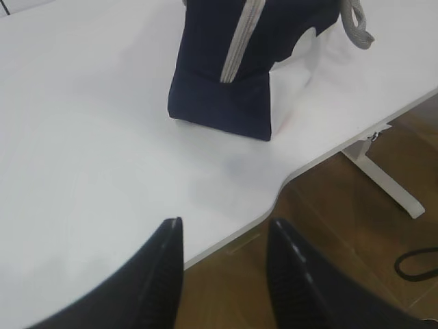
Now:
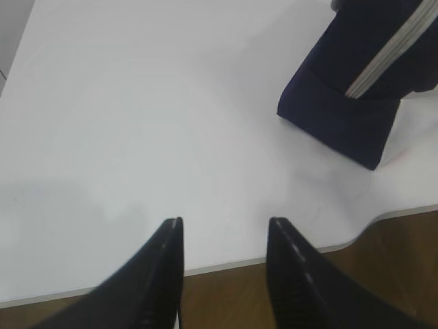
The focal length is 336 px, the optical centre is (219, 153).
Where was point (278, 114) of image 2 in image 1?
[171, 116]
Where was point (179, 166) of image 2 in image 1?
[87, 199]
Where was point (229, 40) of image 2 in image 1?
[101, 59]
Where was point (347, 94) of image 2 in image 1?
[222, 80]
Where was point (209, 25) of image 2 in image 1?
[75, 50]
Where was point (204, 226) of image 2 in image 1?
[132, 249]
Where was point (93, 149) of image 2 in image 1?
out of view
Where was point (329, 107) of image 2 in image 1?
[212, 97]
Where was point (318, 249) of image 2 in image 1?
[245, 227]
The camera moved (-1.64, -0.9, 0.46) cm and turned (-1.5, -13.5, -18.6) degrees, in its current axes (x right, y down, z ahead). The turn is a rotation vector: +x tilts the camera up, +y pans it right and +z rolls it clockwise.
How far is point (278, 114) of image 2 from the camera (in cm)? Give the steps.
In image 1: (171, 116)
Lens distortion: small
Without the rotation = (171, 116) rotated by (1.5, 13.5, 18.6) degrees = (265, 107)
Disparity in x = 265 - 278 = -13 px
Pixels from centre = 265 - 219 = 46 px
Depth = (focal length * move right - pixels from centre * move ahead) / disparity = (336 * (-1.64) - 46 * 0.46) / (-13) = (-551.04 - 21.16) / (-13) = -572.2 / (-13) = 44.0 cm
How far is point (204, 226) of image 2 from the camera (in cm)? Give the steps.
In image 1: (132, 249)
Lens distortion: small
Without the rotation = (132, 249) rotated by (1.5, 13.5, 18.6) degrees = (189, 217)
Disparity in x = 189 - 204 = -15 px
Pixels from centre = 189 - 219 = -30 px
Depth = (focal length * move right - pixels from centre * move ahead) / disparity = (336 * (-1.64) - (-30) * 0.46) / (-15) = (-551.04 - (-13.8)) / (-15) = -537.24 / (-15) = 35.8 cm
